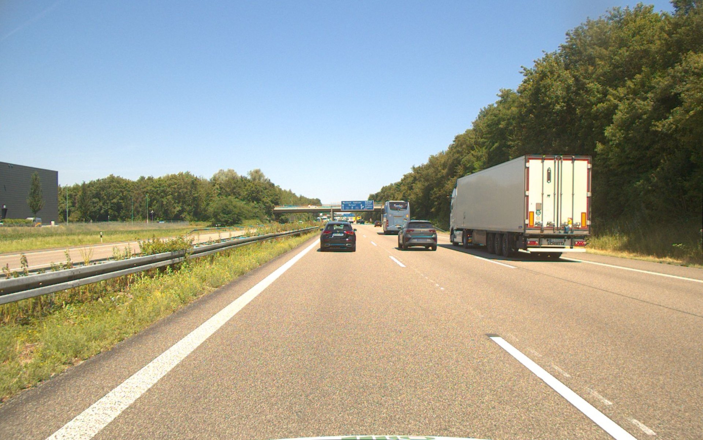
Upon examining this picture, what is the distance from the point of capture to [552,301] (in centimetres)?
1146

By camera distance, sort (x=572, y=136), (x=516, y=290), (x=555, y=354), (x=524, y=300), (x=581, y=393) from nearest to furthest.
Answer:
(x=581, y=393), (x=555, y=354), (x=524, y=300), (x=516, y=290), (x=572, y=136)

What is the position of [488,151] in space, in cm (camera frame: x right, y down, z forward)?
(1609, -756, 7250)

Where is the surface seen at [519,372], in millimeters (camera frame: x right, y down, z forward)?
(1668, 1525, 6067)

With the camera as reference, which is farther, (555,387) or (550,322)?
(550,322)

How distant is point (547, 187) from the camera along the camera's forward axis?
72.6ft

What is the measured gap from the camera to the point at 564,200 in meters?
22.1

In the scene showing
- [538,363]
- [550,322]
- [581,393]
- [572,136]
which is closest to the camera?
[581,393]

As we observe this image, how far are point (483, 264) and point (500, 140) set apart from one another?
151ft

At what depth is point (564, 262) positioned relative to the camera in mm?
22312

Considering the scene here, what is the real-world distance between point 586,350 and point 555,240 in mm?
15815

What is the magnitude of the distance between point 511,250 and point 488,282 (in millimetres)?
10920

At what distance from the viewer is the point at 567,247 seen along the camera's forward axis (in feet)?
80.7

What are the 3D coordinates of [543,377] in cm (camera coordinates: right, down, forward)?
(182, 150, 578)

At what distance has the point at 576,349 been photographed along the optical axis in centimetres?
711

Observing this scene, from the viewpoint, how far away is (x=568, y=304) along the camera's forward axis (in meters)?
11.0

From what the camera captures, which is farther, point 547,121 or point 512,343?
point 547,121

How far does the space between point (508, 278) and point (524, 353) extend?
9.27 metres

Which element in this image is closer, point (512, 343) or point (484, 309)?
point (512, 343)

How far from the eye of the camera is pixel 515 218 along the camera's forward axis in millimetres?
24346

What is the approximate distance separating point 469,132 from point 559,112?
32928 mm

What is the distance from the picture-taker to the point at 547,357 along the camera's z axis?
6710 mm

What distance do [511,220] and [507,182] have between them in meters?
1.69
